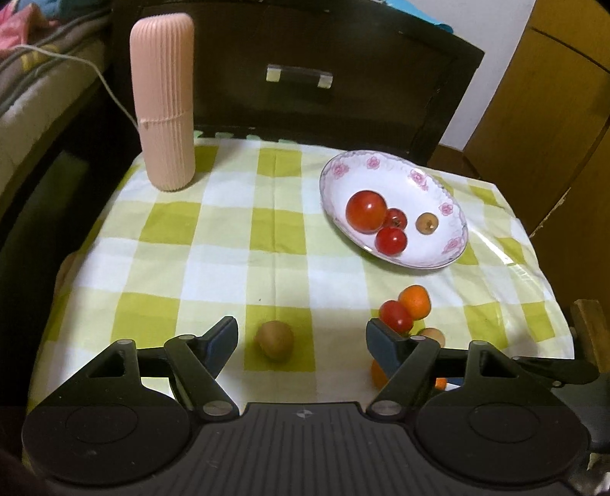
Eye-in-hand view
does the camera sit more than 60 centimeters from pixel <359, 251>
Return a boolean.
False
What's the distance between pixel <140, 92> and pixel <350, 20>? (in centimeters)
27.9 centimeters.
What is the depth separation between pixel <433, 348> and pixel <140, 92>, the farther of the two? (in centimeters)
10.7 centimeters.
Looking at this photo, what's the depth of pixel <144, 300>? (in centimeters)
21.2 centimeters.
With pixel <187, 276> as zero, what's the depth of pixel <350, 20>? (in centimeters)
5.2 centimeters.
What depth would a depth sensor at the camera report for pixel <375, 428>? (in centimeters)
5.2 centimeters.
What is the distance between pixel <359, 251> and pixel <375, 428>, measured point to point? (in centimeters)
24.9 centimeters.
